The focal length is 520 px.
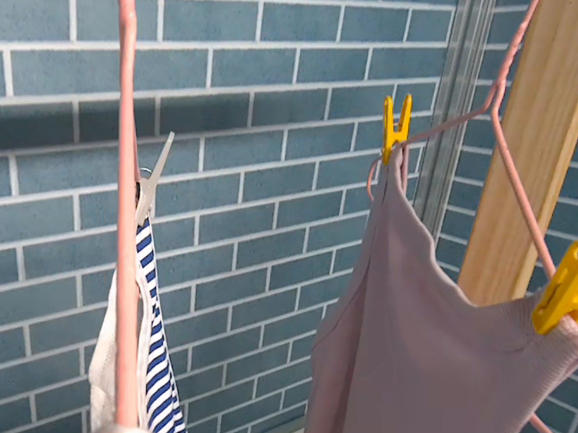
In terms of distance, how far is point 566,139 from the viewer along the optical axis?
45.2cm

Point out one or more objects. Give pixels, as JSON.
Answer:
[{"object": "grey pin", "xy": [153, 185]}]

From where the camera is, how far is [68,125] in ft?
1.524

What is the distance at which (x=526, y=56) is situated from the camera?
46.2 centimetres

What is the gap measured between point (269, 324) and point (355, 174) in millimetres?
222

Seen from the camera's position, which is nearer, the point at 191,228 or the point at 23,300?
the point at 23,300

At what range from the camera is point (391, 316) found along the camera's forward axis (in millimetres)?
462

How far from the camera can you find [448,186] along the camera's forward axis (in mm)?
902

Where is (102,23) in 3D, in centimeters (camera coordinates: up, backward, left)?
(16.1, -47.0, 16.6)

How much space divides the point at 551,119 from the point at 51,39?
384 millimetres

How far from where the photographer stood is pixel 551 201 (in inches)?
18.39

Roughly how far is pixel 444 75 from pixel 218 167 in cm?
38.5

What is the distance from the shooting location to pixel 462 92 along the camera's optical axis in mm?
862

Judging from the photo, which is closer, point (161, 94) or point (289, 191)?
point (161, 94)

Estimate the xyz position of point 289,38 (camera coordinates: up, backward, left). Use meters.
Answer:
(0.177, -0.637, 0.009)

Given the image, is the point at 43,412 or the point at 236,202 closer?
the point at 43,412

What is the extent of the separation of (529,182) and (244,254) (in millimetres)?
313

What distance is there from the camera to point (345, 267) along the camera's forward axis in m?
0.833
